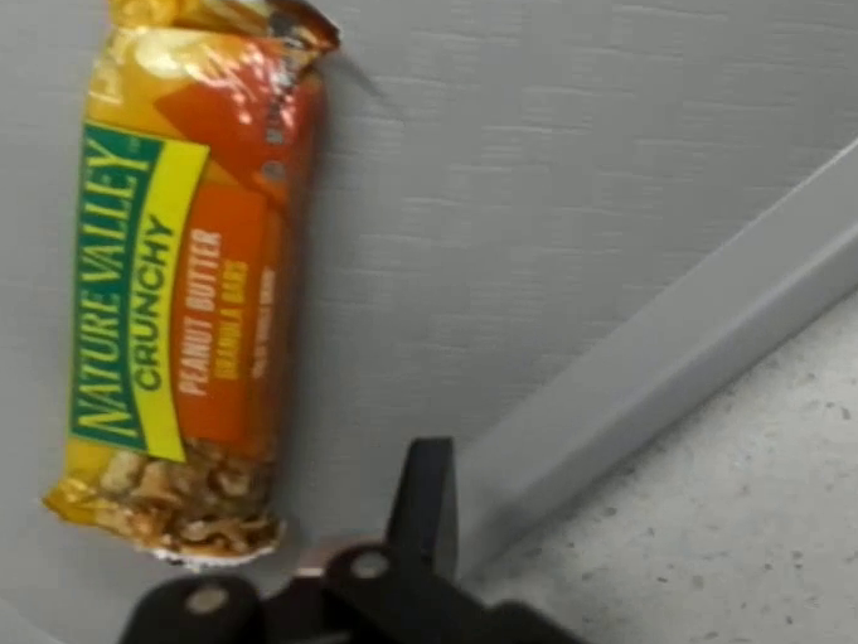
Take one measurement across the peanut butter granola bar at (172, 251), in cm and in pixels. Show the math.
Physical size: about 4.2 cm
Endpoints: (74, 240), (298, 267)
Size in the image = sqrt((298 - 74)^2 + (267 - 240)^2) = 226 px
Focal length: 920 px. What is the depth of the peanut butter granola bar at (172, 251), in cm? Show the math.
Distance from the camera = focal length * physical size / size in the image = 920 * 4.2 / 226 = 17.1 cm
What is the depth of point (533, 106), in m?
0.191
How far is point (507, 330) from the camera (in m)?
0.208
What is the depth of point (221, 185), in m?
0.170
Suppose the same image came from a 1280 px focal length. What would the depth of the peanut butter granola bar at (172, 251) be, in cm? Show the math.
Distance from the camera = focal length * physical size / size in the image = 1280 * 4.2 / 226 = 23.8 cm
